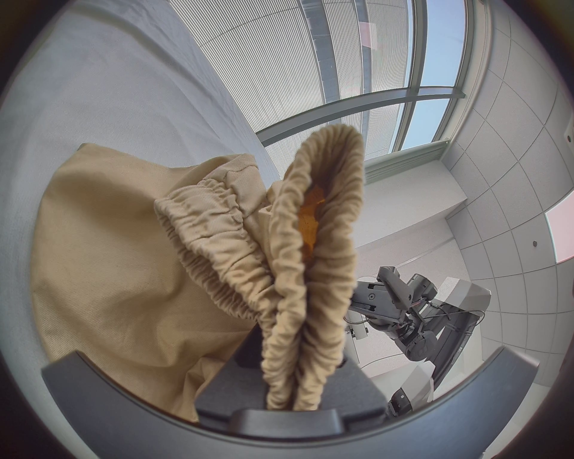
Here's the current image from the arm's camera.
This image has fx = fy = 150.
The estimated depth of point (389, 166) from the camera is 6 ft.
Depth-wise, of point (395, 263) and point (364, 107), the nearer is point (364, 107).
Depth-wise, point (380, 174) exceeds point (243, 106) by 3 ft.
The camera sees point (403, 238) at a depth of 7 ft.
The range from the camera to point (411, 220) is 6 ft.
